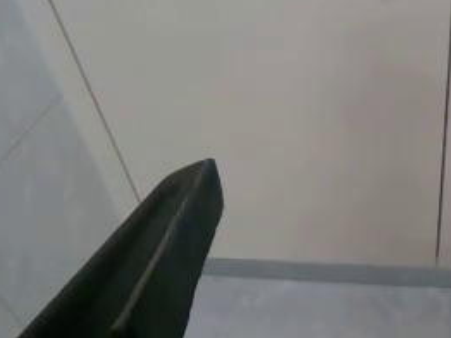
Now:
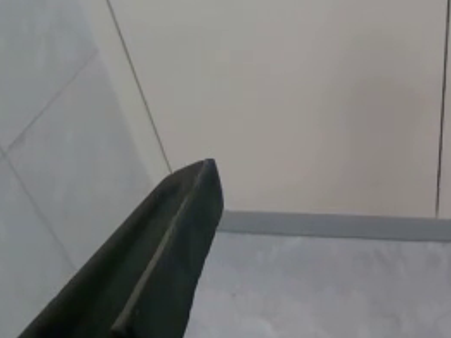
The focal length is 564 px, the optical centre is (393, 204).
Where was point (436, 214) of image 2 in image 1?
[436, 262]
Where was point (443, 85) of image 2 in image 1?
[443, 133]
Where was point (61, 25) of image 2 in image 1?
[12, 73]
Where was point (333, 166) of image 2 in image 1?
[322, 215]
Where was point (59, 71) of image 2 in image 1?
[11, 125]
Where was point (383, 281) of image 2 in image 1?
[378, 332]
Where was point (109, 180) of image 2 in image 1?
[75, 236]
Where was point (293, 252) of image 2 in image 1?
[282, 298]
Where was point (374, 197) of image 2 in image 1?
[368, 246]
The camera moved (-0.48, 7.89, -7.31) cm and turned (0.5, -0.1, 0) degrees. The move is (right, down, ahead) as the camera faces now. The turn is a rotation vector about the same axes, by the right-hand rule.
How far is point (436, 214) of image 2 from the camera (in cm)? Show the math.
Match in image 1: (436, 262)
Lens distortion: small
Corrected for the turn = (436, 262) rotated by (-0.5, 0.1, 0) degrees = (437, 267)
Disparity in y = 267 - 214 = 53 px
Pixels from centre = 267 - 204 = 63 px
Depth = (focal length × move down - pixels from centre × move ahead) / disparity = (564 × 7.89 - 63 × (-7.31)) / 53 = (4449.96 - (-460.53)) / 53 = 4910.49 / 53 = 92.7 cm
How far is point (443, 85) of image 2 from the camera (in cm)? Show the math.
Match in image 1: (443, 133)
Lens distortion: small
Corrected for the turn = (443, 133) rotated by (-0.5, 0.1, 0) degrees = (444, 138)
Disparity in y = 138 - 85 = 53 px
Pixels from centre = 138 - 204 = -66 px
Depth = (focal length × move down - pixels from centre × move ahead) / disparity = (564 × 7.89 - (-66) × (-7.31)) / 53 = (4449.96 - 482.46) / 53 = 3967.5 / 53 = 74.9 cm
